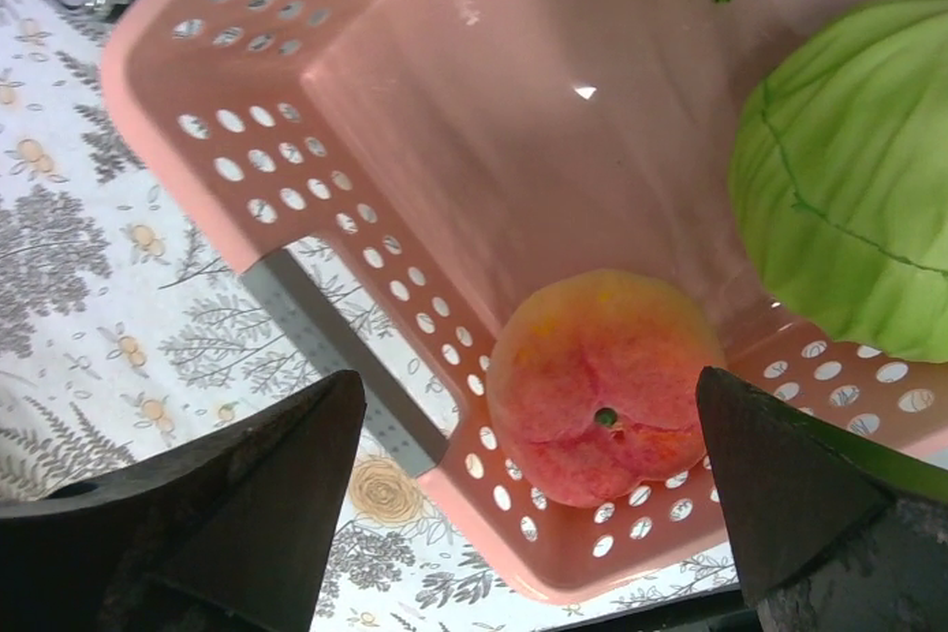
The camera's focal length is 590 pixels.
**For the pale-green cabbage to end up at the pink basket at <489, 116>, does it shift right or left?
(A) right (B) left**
(B)

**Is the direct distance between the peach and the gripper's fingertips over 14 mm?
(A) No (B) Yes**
(B)

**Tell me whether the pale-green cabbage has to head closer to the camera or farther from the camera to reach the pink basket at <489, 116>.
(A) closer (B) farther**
(B)

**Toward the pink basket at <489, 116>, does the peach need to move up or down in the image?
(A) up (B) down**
(A)

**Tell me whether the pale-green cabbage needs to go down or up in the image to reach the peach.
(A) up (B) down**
(B)

